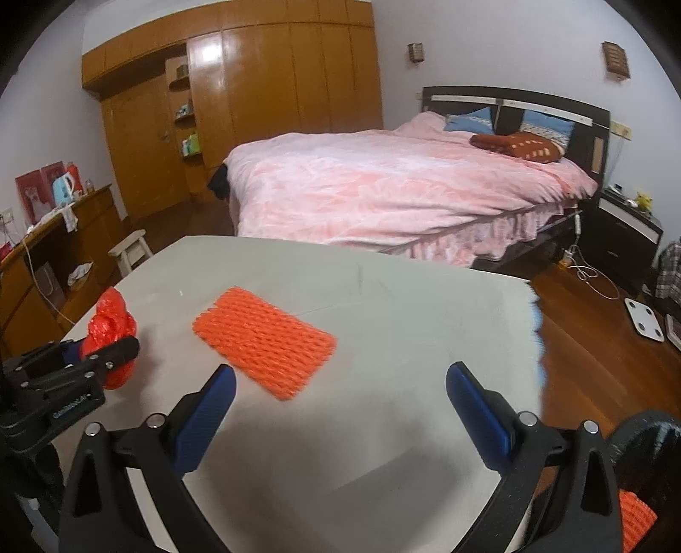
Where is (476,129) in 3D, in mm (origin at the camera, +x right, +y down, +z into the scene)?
(1041, -1239, 1531)

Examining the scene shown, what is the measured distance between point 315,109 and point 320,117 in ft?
0.412

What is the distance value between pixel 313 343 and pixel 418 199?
0.473 meters

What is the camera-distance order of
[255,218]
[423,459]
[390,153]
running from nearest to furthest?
[423,459], [255,218], [390,153]

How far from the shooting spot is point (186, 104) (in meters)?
1.998

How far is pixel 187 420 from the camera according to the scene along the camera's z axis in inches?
2.69

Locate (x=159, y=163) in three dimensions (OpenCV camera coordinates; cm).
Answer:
(-232.0, -161.6, 246.0)

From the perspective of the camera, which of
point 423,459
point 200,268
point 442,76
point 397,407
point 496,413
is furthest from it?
point 442,76

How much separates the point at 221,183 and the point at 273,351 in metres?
1.633

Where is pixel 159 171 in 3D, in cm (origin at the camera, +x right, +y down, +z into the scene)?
(-233.5, -152.7, 251.3)

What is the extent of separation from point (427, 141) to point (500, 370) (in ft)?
4.644

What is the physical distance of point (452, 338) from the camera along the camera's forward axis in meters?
0.196

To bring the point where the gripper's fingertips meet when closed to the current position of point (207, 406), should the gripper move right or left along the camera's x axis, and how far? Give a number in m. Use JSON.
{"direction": "left", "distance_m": 0.051}

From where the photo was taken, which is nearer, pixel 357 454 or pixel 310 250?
pixel 357 454

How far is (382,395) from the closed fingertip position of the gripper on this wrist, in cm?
5.7

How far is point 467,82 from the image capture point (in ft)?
5.314

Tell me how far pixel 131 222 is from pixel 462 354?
394.1 centimetres

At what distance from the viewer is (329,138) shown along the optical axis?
1422 millimetres

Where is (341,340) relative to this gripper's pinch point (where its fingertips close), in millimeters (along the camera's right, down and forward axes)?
(0, 4, 79)

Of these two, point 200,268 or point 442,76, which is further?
point 442,76

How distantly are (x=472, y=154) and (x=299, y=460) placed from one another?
1.200 m

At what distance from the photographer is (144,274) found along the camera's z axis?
342 millimetres

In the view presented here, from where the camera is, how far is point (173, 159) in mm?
2525

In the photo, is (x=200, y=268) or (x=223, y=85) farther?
(x=223, y=85)

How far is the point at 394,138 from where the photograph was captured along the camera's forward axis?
1.389 metres

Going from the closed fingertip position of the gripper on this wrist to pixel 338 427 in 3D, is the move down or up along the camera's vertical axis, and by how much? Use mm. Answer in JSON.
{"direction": "down", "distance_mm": 50}

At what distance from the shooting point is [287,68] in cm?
212.0
